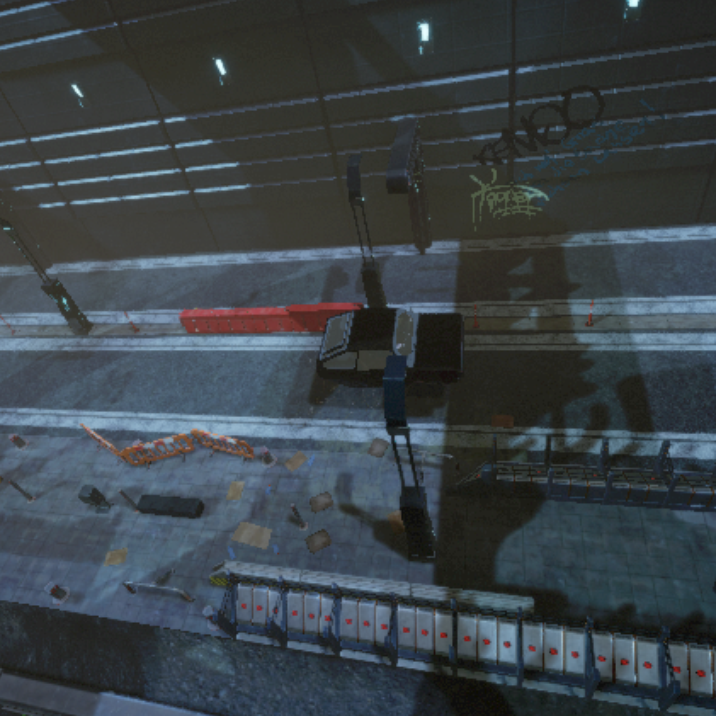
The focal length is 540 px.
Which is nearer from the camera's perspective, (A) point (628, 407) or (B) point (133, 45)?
(A) point (628, 407)

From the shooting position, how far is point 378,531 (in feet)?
43.6

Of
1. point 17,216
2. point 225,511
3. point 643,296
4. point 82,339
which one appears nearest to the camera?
point 225,511

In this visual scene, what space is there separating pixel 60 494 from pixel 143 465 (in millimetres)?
2564

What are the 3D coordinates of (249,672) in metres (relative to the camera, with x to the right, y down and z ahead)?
(-2.47, 7.03, 12.24)

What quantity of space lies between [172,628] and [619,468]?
1115 centimetres

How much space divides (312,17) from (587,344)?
1264 centimetres

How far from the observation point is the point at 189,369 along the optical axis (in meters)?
18.5

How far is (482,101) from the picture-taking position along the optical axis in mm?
16829

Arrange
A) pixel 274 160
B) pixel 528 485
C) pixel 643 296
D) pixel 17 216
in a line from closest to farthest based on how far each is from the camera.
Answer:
pixel 528 485, pixel 643 296, pixel 274 160, pixel 17 216

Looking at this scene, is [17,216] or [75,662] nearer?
[75,662]

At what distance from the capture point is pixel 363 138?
18.3 m

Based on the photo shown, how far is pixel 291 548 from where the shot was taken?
1338 centimetres

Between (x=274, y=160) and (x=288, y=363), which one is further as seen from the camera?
(x=274, y=160)

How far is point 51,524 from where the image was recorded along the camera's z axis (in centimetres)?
1508

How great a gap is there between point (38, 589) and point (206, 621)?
4927 mm

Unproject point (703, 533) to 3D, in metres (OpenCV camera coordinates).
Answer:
(7.32, 3.71, 12.05)

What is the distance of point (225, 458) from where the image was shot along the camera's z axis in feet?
51.2

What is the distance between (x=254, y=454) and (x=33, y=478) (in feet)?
23.9

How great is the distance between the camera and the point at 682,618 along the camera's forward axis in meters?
11.0

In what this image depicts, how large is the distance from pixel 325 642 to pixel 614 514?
23.0ft

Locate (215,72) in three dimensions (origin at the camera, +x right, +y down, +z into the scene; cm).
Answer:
(-476, -948, 1761)

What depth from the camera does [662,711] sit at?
10.1 m
